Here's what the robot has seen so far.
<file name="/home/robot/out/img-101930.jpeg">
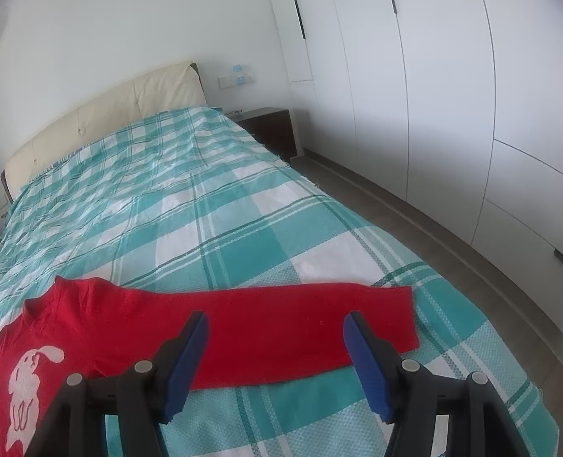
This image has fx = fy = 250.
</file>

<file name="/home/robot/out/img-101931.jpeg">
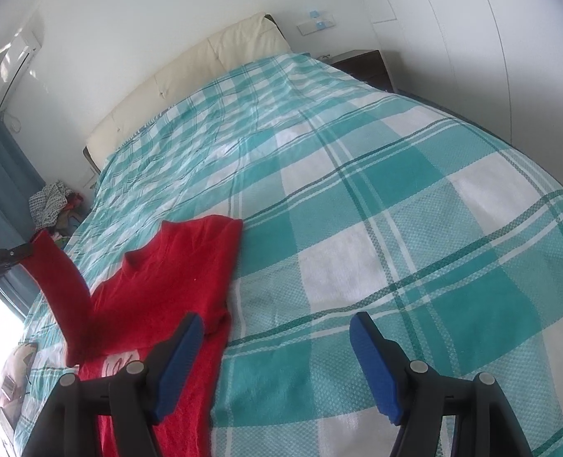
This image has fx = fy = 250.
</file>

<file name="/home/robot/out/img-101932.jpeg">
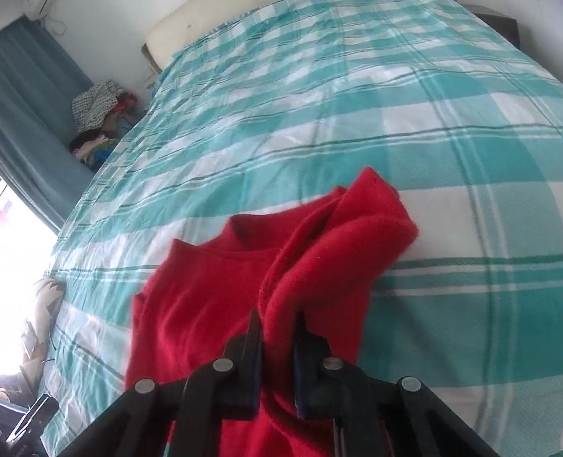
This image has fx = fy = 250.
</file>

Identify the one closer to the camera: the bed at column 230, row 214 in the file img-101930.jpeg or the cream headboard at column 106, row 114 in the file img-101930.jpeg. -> bed
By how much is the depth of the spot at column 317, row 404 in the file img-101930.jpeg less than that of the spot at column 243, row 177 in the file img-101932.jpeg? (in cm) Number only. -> 18.6
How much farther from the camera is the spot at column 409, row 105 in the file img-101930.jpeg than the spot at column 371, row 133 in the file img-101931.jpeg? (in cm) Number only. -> 51.6
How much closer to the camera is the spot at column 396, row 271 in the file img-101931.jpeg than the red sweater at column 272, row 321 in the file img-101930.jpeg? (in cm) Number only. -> 3.2
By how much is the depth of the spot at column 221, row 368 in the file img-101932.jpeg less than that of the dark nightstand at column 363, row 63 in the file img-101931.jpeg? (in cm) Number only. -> 114.7
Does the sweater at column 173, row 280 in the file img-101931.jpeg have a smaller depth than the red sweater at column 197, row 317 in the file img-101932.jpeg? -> no
